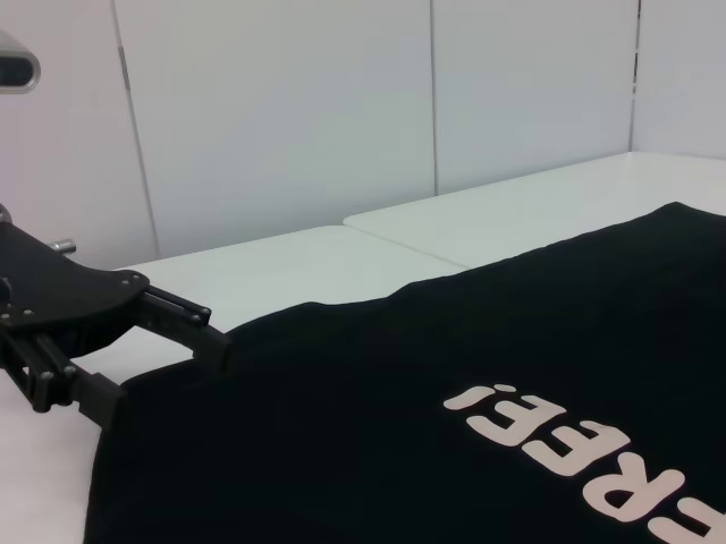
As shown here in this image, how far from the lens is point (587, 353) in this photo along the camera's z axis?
48.1cm

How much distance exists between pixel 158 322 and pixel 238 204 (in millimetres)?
497

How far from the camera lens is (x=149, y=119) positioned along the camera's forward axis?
2.627ft

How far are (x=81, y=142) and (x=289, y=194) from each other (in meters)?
0.26

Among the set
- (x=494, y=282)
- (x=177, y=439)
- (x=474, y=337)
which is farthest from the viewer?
(x=494, y=282)

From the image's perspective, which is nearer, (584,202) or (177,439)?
(177,439)

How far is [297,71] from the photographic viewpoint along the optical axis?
2.847ft

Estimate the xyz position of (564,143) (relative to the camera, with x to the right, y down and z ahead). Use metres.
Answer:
(0.313, -0.210, 1.111)

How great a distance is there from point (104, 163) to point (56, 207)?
0.07 m

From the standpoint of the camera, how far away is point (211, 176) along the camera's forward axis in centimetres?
85.1

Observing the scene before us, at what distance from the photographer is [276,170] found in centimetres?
88.9

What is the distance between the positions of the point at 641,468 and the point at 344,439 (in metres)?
0.16

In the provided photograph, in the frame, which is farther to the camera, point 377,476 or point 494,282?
point 494,282

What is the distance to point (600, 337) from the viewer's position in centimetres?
50.3

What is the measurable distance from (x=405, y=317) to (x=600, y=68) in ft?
2.42

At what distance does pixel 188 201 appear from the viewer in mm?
846

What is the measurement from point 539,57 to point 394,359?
71.6 cm

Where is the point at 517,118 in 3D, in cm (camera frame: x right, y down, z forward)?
(22.6, -23.7, 105.2)

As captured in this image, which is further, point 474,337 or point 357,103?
point 357,103

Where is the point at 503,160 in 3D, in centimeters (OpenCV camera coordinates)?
(20.5, -17.5, 106.1)

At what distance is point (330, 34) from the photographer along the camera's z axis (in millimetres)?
875

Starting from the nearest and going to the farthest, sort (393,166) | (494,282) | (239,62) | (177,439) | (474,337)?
(177,439) → (474,337) → (494,282) → (239,62) → (393,166)

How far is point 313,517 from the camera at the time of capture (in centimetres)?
33.2
